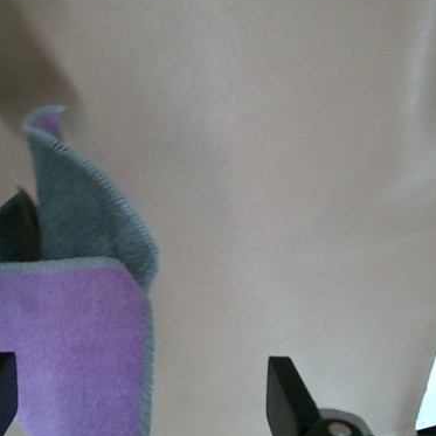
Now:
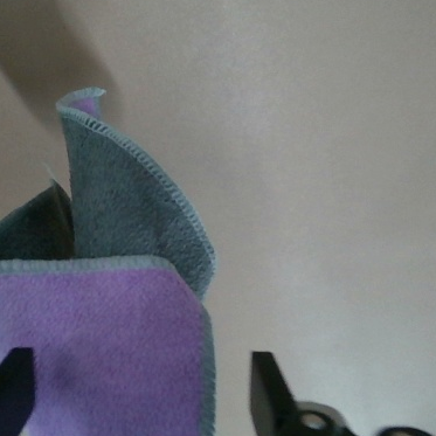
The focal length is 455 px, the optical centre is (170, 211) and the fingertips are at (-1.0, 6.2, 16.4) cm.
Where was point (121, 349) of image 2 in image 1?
[81, 331]
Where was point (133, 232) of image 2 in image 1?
[91, 237]
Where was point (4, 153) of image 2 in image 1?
out of view
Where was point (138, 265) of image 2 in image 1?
[94, 265]
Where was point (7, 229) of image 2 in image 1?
out of view
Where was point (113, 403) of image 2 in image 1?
[75, 374]
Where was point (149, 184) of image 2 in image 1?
[103, 197]
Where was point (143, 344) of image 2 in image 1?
[98, 327]
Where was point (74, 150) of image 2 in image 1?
[39, 166]
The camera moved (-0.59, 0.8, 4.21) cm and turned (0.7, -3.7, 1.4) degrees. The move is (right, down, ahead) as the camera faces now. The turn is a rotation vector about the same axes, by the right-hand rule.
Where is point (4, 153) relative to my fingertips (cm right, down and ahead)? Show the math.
Same point in image 1: out of view, so can't triangulate
Depth ≈ 35.9 cm
Right of the camera = (x - centre x) * depth / focal length = (4 - 170) * 35.9 / 455 = -13.1 cm
Down from the camera = (y - centre y) * depth / focal length = (153 - 211) * 35.9 / 455 = -4.6 cm
Offset = (right, down, depth) - fingertips = (-13.1, -4.6, 35.9) - (-1.0, 6.2, 16.4) = (-12.1, -10.8, 19.5) cm
Would the fingertips close on that exact spot? no
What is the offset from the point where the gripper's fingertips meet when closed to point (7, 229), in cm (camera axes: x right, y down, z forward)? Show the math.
Same point in image 1: out of view, so can't triangulate
Depth ≈ 18.3 cm
Right of the camera = (x - centre x) * depth / focal length = (7 - 170) * 18.3 / 455 = -6.6 cm
Down from the camera = (y - centre y) * depth / focal length = (229 - 211) * 18.3 / 455 = 0.7 cm
Offset = (right, down, depth) - fingertips = (-6.6, 0.7, 18.3) - (-1.0, 6.2, 16.4) = (-5.6, -5.5, 1.9) cm
Would the fingertips close on that exact spot? no
